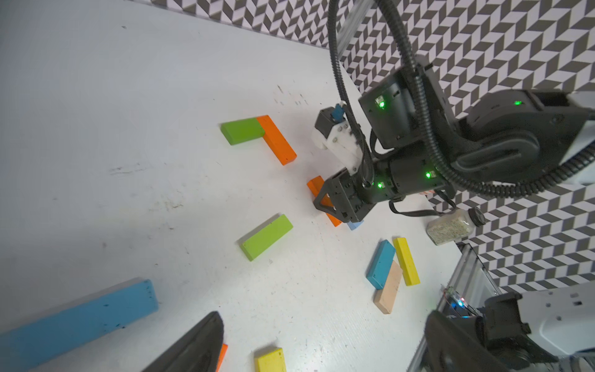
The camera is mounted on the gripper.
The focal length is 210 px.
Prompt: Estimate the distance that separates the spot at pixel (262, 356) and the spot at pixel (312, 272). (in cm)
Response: 11.7 centimetres

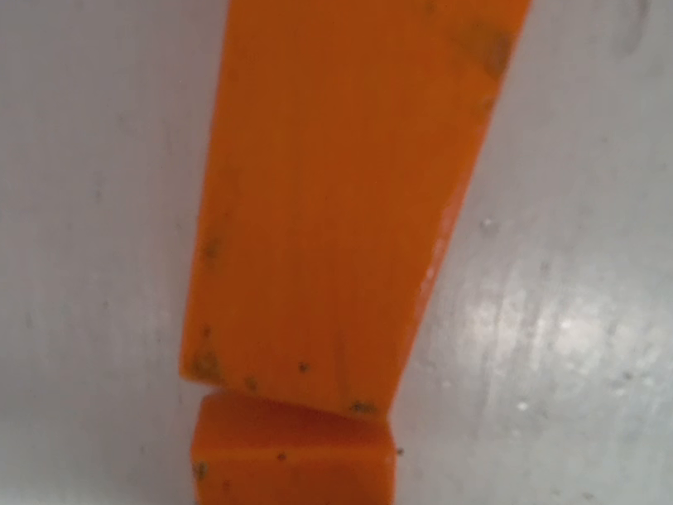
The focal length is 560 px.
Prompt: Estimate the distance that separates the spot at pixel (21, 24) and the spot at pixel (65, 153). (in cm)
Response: 1.6 centimetres

